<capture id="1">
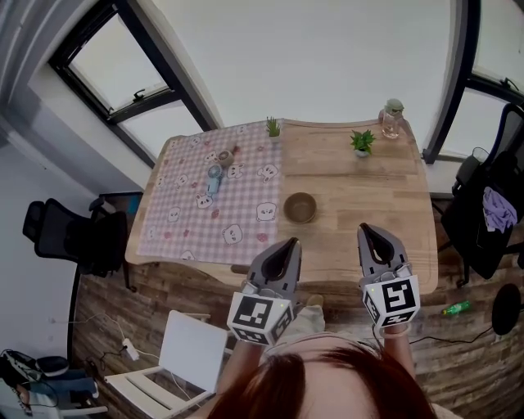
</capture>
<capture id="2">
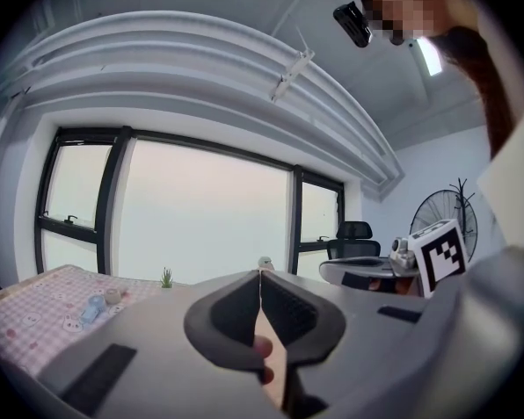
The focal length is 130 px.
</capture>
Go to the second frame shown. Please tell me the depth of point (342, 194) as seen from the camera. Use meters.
1.809 m
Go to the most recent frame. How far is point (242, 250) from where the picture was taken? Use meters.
1.165 m
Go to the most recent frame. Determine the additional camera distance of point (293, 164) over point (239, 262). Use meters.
0.266 m
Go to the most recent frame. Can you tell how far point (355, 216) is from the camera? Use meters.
1.629 m
